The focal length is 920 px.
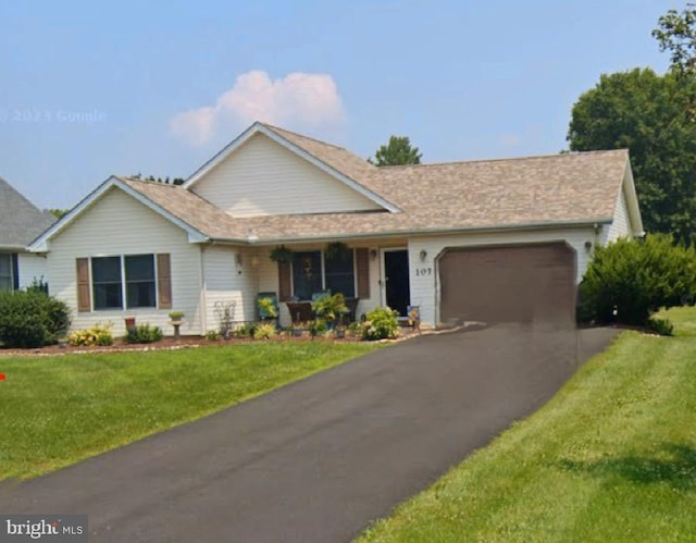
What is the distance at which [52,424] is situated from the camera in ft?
40.0

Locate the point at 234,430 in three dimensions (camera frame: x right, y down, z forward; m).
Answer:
(-1.44, 2.01, 11.62)

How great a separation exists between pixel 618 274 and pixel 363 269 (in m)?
7.01

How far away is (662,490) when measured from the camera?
7668 millimetres

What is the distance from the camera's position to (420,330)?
22.7 metres

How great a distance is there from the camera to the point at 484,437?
10672 millimetres

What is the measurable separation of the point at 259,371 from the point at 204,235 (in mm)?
6799

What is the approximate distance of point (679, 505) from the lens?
723cm

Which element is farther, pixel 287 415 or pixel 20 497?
pixel 287 415

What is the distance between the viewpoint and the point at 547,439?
1014 cm

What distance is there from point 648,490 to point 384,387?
276 inches

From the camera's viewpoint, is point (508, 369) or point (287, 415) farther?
point (508, 369)

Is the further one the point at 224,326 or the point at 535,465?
the point at 224,326

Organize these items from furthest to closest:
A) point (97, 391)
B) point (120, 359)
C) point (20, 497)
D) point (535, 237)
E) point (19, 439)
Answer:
point (535, 237) → point (120, 359) → point (97, 391) → point (19, 439) → point (20, 497)

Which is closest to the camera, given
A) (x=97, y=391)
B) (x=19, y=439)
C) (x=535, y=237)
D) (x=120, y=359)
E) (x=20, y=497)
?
(x=20, y=497)

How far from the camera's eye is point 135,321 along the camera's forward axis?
915 inches

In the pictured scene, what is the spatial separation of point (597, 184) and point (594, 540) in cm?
1862

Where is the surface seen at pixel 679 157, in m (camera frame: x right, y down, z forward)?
(16.99, -5.86, 47.09)

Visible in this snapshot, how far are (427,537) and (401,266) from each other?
18.1 m

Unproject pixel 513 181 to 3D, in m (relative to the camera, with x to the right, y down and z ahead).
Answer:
(4.64, -2.52, 25.66)

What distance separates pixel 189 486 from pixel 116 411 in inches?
177

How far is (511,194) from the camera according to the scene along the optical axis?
80.5ft

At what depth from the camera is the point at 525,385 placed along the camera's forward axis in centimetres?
1421
